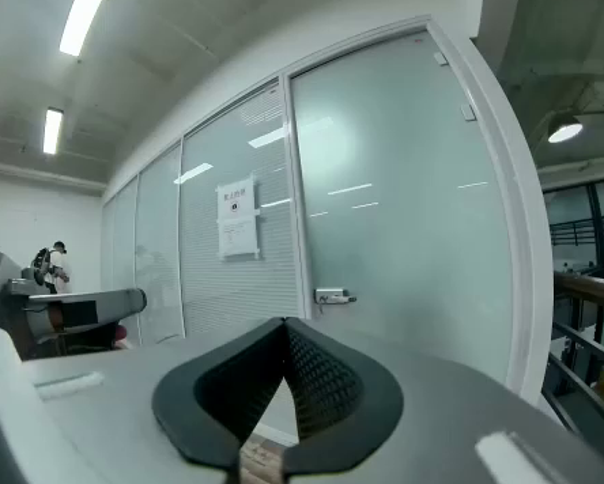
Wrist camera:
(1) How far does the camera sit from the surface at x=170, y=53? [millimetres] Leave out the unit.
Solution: 1413
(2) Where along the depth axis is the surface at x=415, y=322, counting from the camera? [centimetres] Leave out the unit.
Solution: 70.8
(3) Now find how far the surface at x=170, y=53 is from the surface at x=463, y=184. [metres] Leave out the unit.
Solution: 2.764
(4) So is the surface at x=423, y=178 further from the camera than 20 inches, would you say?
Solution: yes
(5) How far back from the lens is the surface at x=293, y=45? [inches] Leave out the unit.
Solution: 35.3
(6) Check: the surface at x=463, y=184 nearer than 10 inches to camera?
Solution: no
